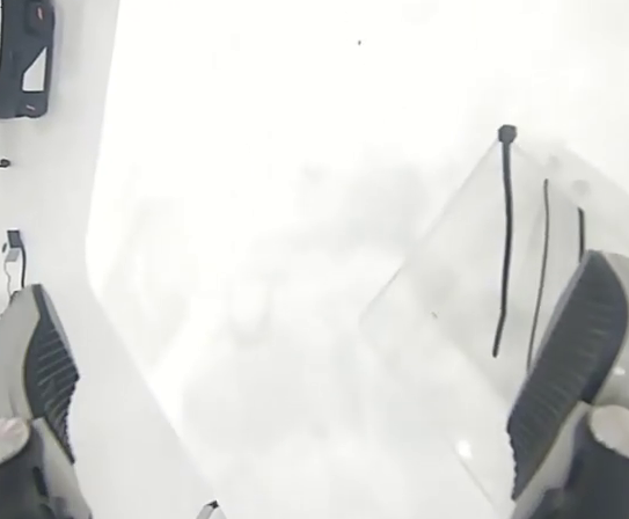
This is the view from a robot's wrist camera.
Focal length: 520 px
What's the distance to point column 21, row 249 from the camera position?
approximately 318.6 centimetres
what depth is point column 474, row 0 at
approximately 20.6 centimetres
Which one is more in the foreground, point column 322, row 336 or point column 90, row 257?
point column 322, row 336
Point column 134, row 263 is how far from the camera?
approximately 45.2 centimetres
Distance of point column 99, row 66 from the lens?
approximately 213.4 centimetres
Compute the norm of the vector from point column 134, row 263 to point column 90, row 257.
approximately 10.6 centimetres
